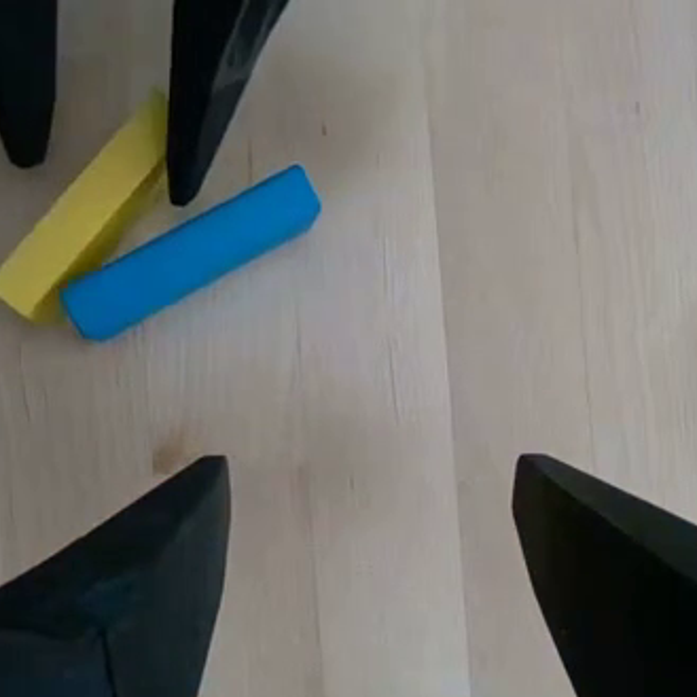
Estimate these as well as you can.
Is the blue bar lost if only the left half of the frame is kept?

no

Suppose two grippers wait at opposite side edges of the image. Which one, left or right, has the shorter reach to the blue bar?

left

